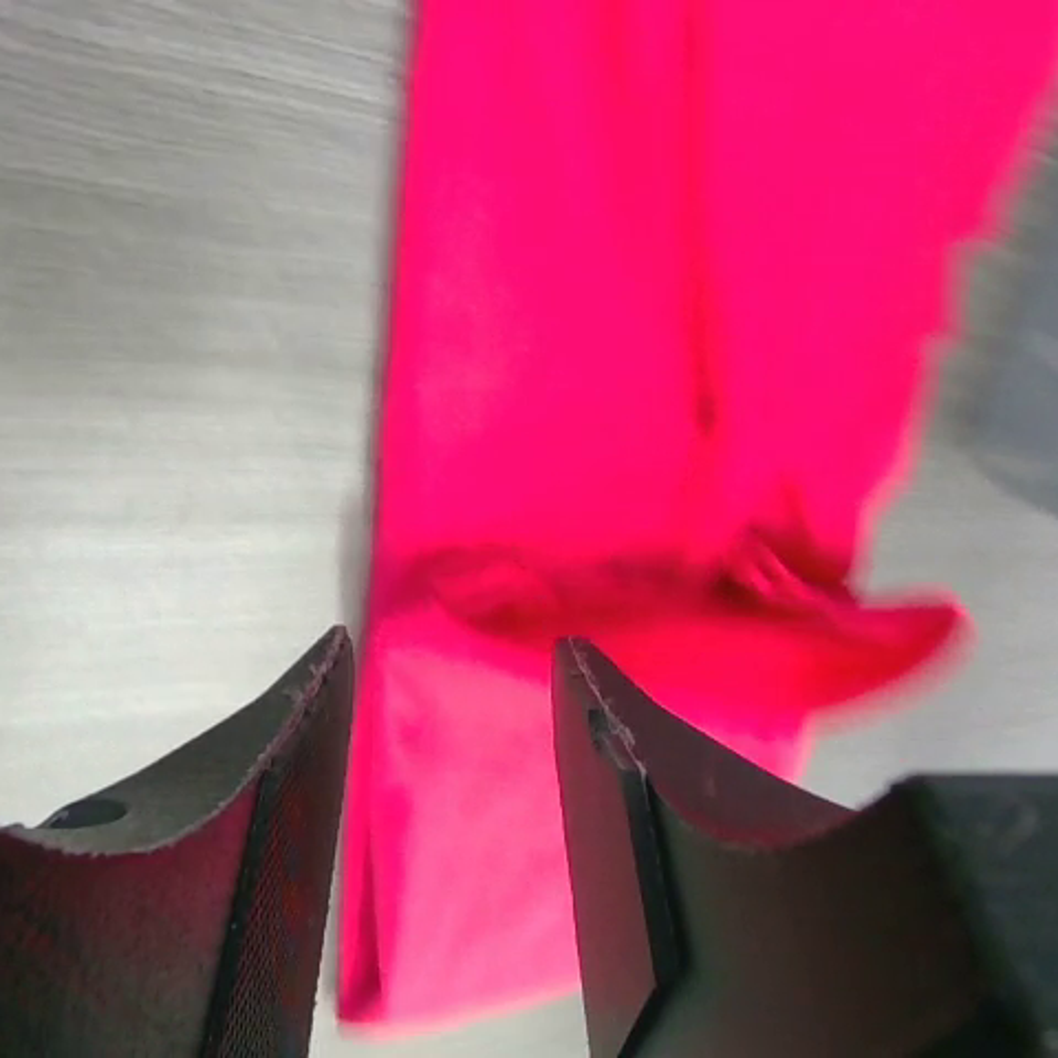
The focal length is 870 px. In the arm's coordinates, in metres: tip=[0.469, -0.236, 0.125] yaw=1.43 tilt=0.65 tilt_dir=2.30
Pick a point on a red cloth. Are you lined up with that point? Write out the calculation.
Red cloth: pixel (684, 221)
Spot straight below the gripper: (288, 464)
Error right in the picture ≈ 0.117 m
Error up in the picture ≈ 0.062 m
Picture right, in the arm's axes = (cos(yaw), sin(yaw)) = (cos(1.43), sin(1.43)) = (0.140, 0.990)
Picture up, in the arm's axes = (-sin(yaw), cos(yaw)) = (-0.990, 0.140)
Move = error right · picture right + error up · picture up = 0.117 · (0.140, 0.990) + 0.062 · (-0.990, 0.140) = (-0.045, 0.125) m
New position = tip + move = (0.469, -0.236) + (-0.045, 0.125) = (0.424, -0.111) m
Distance to move = √((-0.045)² + 0.125²) = 0.133 m
Lined up (within 0.02 m)? 0.133 ≥ 0.02, so no
